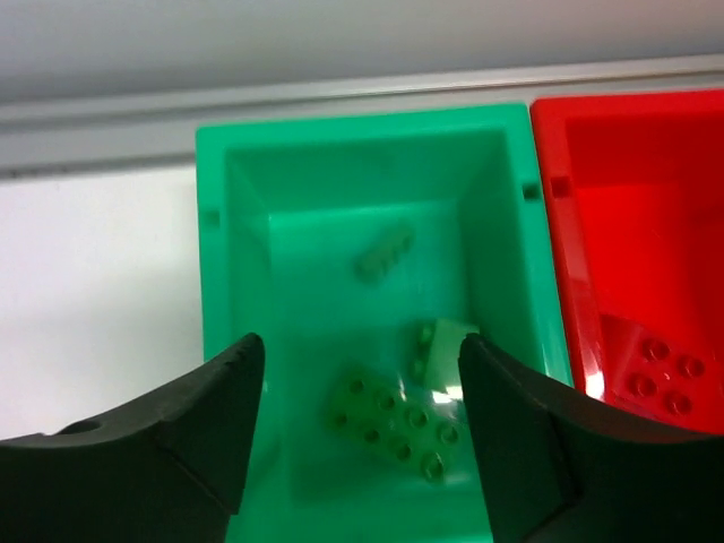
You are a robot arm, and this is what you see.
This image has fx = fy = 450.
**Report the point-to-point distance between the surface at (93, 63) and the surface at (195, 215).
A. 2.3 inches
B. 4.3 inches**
B

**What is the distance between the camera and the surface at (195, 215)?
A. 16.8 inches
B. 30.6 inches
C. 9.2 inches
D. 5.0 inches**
C

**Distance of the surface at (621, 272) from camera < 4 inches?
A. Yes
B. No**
B

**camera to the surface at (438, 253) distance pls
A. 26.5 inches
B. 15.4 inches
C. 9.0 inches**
C

